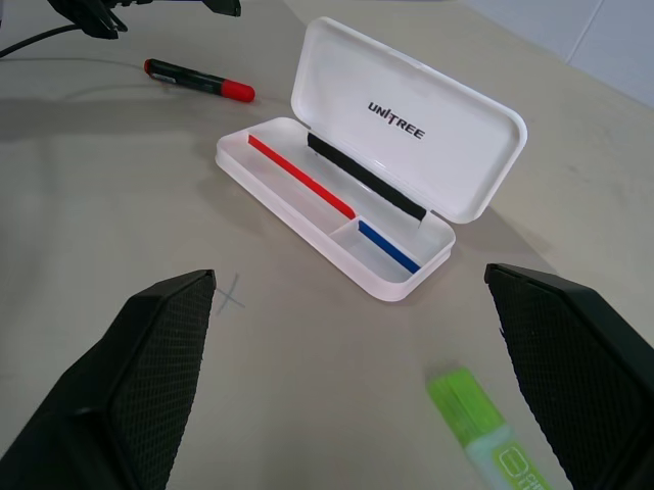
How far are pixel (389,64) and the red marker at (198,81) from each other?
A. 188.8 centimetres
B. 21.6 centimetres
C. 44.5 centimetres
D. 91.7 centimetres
B
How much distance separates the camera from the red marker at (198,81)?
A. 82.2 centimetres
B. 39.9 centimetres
B
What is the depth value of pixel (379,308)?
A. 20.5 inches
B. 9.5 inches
B
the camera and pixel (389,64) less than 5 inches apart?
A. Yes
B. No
B
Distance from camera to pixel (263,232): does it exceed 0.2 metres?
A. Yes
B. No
A
